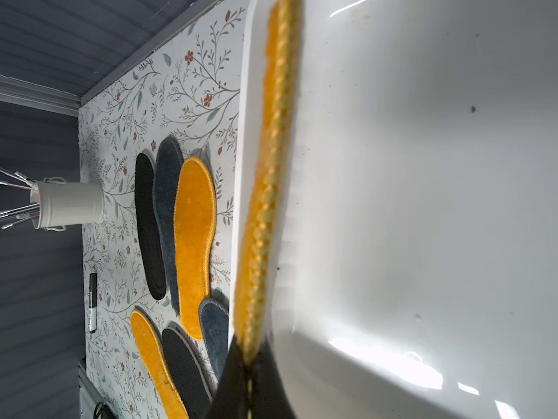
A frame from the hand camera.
When you look at this picture and think about how far things are from the camera, which would you say is nearer, point (160, 106) or point (55, 87)? Point (160, 106).
Tell me the distance between the camera and point (478, 157). 159 mm.
Estimate depth: point (20, 391). 558 mm.
how far away is point (143, 303) from the camera in this shot 419 mm.
Taking depth into account, what's the distance between point (143, 303) and point (478, 157)? 498 mm.
